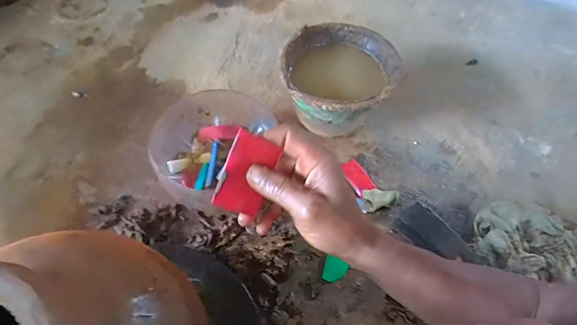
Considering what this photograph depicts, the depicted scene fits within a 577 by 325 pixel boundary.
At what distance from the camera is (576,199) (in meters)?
0.723

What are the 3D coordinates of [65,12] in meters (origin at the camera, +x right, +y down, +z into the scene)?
(-0.686, -0.463, 0.999)

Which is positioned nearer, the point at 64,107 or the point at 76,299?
the point at 76,299

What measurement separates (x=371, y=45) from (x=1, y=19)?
105.5 cm

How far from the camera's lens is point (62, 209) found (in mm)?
652

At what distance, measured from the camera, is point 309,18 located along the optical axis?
1.170 metres

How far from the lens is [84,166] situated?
2.249 feet

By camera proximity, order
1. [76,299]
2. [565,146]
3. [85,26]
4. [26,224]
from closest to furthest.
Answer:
1. [76,299]
2. [26,224]
3. [565,146]
4. [85,26]

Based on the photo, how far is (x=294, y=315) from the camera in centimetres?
56.5

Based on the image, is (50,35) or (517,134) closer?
(517,134)

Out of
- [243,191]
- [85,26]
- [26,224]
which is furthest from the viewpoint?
[85,26]

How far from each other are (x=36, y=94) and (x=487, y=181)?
3.605 ft

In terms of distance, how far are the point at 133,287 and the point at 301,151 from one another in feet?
0.574

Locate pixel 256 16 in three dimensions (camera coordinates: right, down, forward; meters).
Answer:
(-0.104, -0.477, 1.059)

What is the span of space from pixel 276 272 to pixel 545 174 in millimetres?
635

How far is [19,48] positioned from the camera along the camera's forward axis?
906 mm

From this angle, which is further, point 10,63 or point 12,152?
point 10,63

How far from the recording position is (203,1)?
1.025 metres

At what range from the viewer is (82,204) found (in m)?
0.660

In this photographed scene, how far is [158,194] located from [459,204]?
63.7 centimetres

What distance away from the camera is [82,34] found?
37.14 inches

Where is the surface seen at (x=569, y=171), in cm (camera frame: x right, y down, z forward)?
(62.9, 2.0, 72.8)

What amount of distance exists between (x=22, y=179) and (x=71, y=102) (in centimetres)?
22.7
